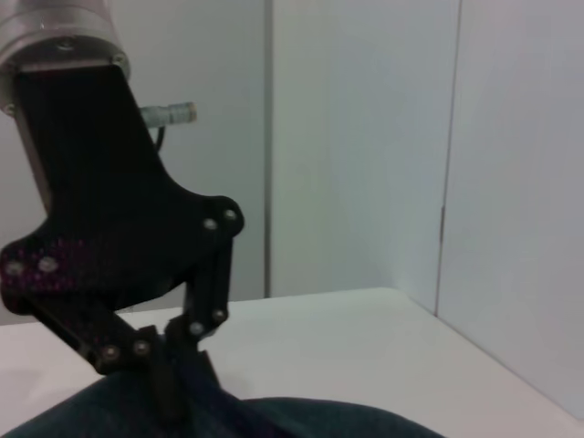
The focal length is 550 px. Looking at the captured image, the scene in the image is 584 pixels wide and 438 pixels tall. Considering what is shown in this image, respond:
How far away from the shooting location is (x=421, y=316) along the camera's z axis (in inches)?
28.91

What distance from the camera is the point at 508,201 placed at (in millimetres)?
585

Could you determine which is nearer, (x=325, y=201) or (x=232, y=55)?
(x=325, y=201)

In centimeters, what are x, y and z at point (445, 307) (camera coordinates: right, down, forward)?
(18.9, 11.1, 70.9)

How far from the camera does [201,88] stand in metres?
1.40

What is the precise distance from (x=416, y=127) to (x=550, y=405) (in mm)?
371

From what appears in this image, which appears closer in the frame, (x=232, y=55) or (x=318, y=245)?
(x=318, y=245)

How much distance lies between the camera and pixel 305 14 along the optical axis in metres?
1.10

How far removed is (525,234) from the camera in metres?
0.57

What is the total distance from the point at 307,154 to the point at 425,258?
1.512 ft

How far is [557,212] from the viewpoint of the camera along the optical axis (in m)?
0.52

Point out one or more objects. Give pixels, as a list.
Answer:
- blue bag (320, 422)

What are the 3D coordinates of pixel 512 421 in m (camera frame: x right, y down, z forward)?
(0.198, 0.184, 0.515)

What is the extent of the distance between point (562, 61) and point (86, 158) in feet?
1.50

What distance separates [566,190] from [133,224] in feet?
1.46

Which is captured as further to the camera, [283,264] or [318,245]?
[283,264]

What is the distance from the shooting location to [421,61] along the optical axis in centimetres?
71.3

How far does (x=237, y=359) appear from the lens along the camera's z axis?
62.7cm
